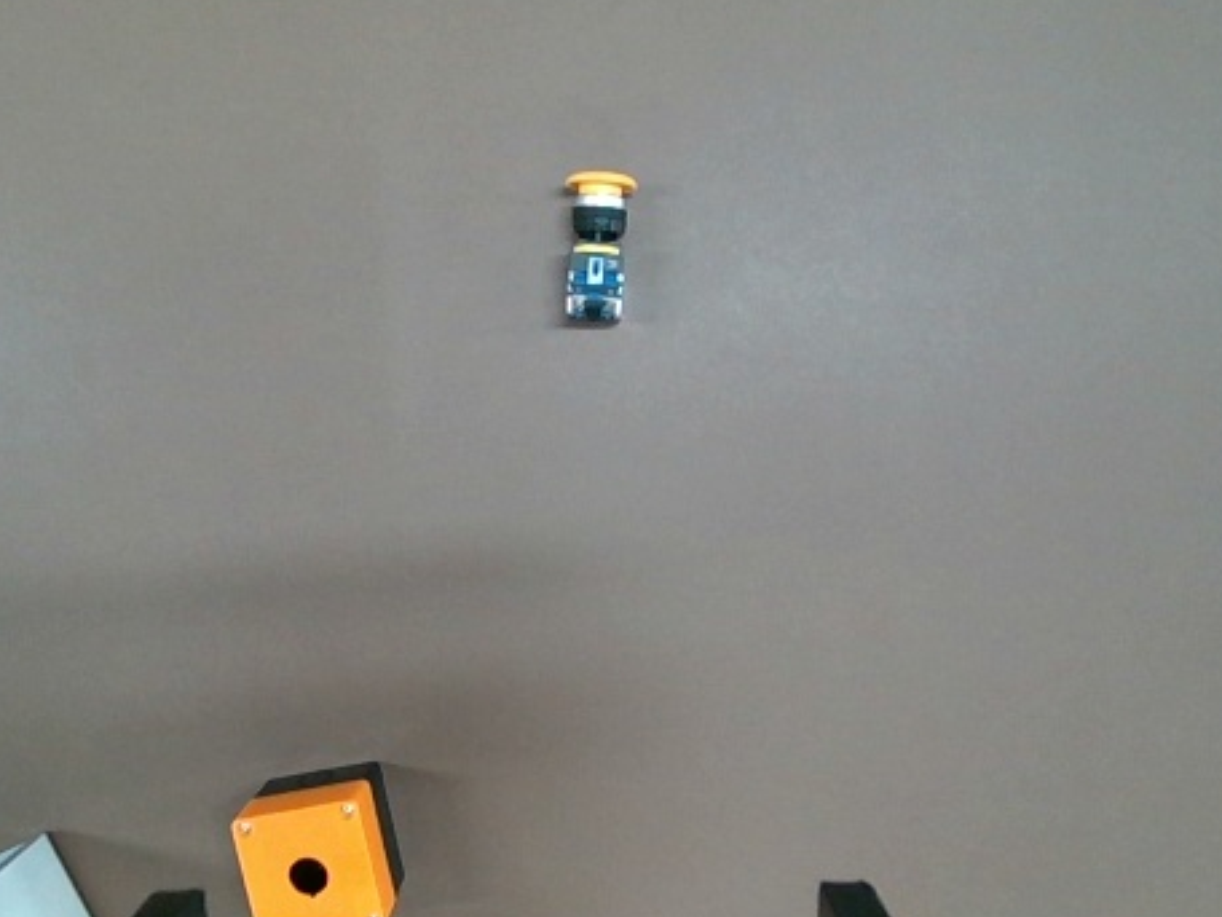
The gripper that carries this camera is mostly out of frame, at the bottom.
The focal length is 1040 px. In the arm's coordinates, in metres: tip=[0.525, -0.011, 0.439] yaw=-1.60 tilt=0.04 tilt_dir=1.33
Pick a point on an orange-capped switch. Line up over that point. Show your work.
Orange-capped switch: pixel (317, 843)
Spot straight below the gripper: (585, 546)
Error right in the image ≈ -0.147 m
Error up in the image ≈ -0.155 m
Image right, in the arm's axes = (cos(yaw), sin(yaw)) = (cos(-1.60), sin(-1.60)) = (-0.029, -1.000)
Image up, in the arm's axes = (-sin(yaw), cos(yaw)) = (1.000, -0.029)
Move = error right * image right + error up * image up = -0.147 * (-0.029, -1.000) + (-0.155) * (1.000, -0.029) = (-0.151, 0.151) m
New position = tip + move = (0.525, -0.011) + (-0.151, 0.151) = (0.374, 0.140) m
Distance to move = sqrt((-0.151)^2 + 0.151^2) = 0.214 m
Lined up to begin with (within 0.02 m)? 0.214 >= 0.02, so no
